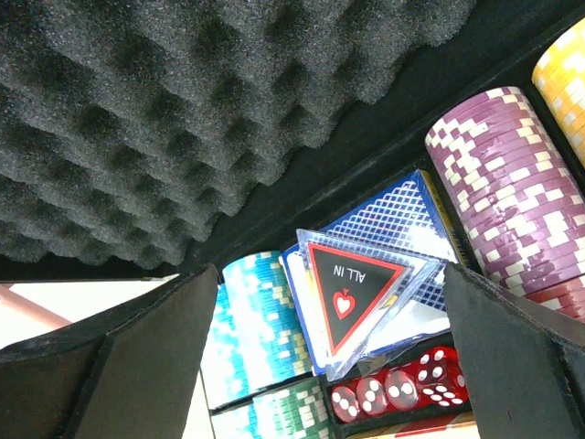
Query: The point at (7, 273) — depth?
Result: 22 centimeters.
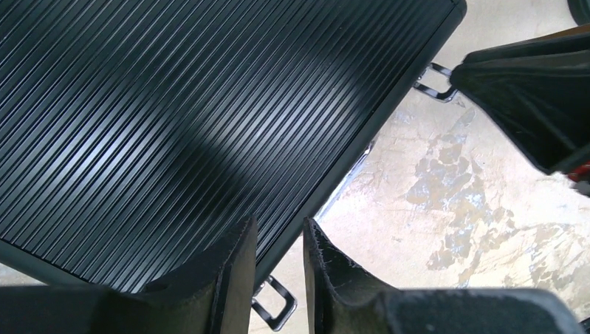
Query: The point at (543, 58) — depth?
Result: 16 centimeters.
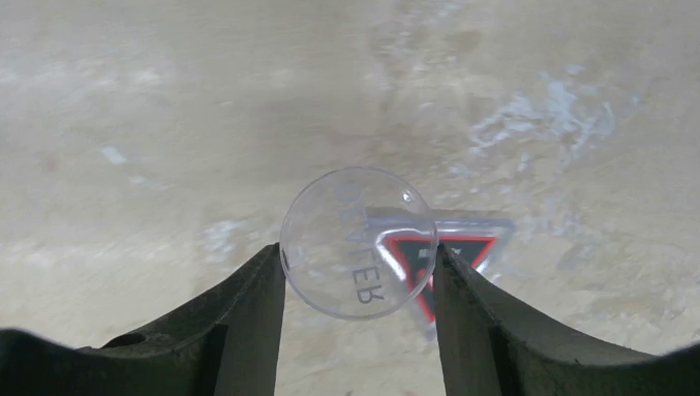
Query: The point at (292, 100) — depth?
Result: 20 centimeters.
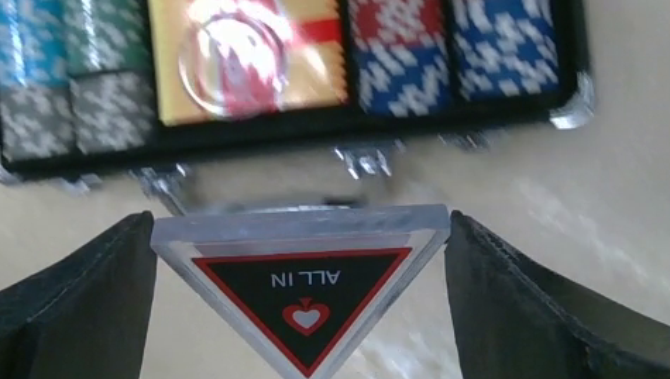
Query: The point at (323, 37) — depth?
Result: 27 centimeters.
